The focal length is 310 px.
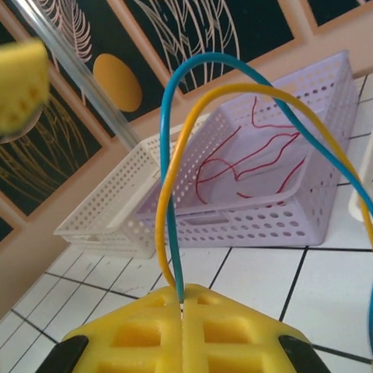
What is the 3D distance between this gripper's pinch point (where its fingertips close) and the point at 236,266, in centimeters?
28.5

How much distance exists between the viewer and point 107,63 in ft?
2.807

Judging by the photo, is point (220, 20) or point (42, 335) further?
point (220, 20)

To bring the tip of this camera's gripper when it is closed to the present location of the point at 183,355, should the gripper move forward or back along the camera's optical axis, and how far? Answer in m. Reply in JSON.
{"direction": "back", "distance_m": 0.035}

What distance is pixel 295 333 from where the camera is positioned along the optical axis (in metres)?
0.064

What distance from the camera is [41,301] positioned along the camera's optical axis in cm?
59.5

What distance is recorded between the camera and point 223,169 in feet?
1.893

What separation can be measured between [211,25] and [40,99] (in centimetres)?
53.6

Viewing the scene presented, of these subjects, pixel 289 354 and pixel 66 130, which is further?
pixel 66 130

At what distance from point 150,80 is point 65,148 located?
1.013 feet

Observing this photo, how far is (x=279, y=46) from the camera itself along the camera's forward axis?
1.986 feet

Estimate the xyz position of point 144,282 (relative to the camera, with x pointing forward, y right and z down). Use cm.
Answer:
(44.7, -6.2, 14.1)

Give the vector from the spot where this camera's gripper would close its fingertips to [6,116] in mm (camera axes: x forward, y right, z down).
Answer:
(108, -120, -83)

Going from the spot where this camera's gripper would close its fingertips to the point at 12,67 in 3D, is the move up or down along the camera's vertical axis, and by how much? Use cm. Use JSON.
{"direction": "up", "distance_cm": 11.4}

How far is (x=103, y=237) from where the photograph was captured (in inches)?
19.84

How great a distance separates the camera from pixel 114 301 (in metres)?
0.453

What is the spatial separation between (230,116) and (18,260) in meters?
0.612

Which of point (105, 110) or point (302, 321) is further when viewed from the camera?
point (105, 110)

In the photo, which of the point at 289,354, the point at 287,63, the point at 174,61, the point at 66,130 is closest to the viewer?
the point at 289,354

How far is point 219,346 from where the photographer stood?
2.37 inches

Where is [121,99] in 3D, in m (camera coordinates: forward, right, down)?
(0.925, -0.197, -0.265)

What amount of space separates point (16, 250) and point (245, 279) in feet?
2.066

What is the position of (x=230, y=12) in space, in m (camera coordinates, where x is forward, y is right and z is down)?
(0.607, 0.086, -0.342)

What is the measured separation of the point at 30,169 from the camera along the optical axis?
792mm

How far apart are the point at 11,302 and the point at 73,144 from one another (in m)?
0.447

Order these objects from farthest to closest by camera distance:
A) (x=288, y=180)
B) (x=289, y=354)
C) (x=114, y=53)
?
(x=114, y=53)
(x=288, y=180)
(x=289, y=354)

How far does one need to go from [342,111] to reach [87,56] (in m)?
0.726
